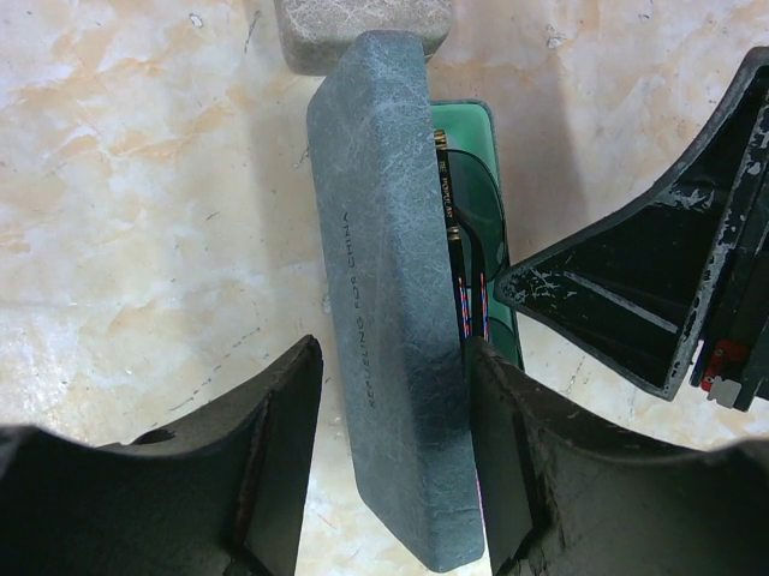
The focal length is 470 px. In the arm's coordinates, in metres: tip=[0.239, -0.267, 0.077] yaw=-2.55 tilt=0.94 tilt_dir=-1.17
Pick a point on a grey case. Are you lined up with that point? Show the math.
Grey case: pixel (369, 123)
Going straight down, the gripper lands at: (393, 349)
Gap right in the picture: about -0.011 m
Gap up in the picture: about 0.065 m
Picture right, in the arm's axes = (cos(yaw), sin(yaw)) = (cos(-2.55), sin(-2.55)) = (-0.830, -0.558)
Picture up, in the arm's axes = (-sin(yaw), cos(yaw)) = (0.558, -0.830)
Move = gap right * picture right + gap up * picture up = -0.011 * (-0.830, -0.558) + 0.065 * (0.558, -0.830) = (0.045, -0.048) m
New position = tip + move = (0.239, -0.267) + (0.045, -0.048) = (0.284, -0.315) m
Length of the move = sqrt(0.045^2 + (-0.048)^2) = 0.066 m
Lined up (within 0.02 m)? 0.066 >= 0.02, so no
